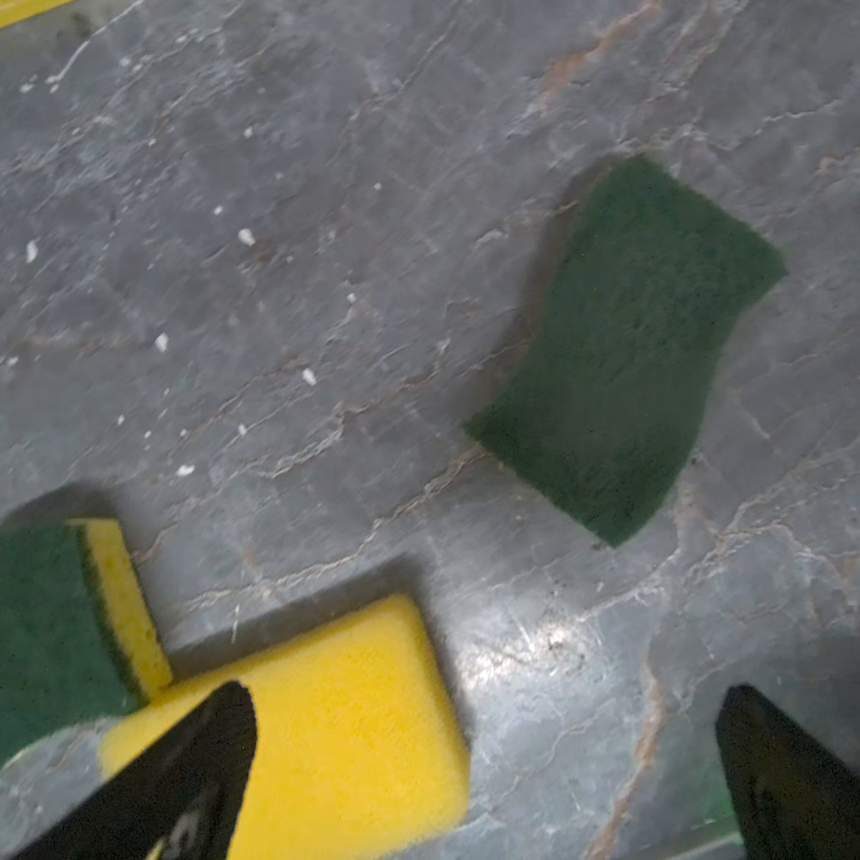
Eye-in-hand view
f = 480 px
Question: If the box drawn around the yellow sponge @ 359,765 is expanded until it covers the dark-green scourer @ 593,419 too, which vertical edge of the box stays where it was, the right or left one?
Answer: left

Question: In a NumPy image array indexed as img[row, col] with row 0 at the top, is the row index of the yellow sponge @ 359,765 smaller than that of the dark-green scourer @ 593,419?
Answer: no

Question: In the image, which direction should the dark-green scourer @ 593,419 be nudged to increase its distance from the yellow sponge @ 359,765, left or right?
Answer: right

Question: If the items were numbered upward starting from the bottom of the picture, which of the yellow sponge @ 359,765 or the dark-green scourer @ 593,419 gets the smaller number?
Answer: the yellow sponge

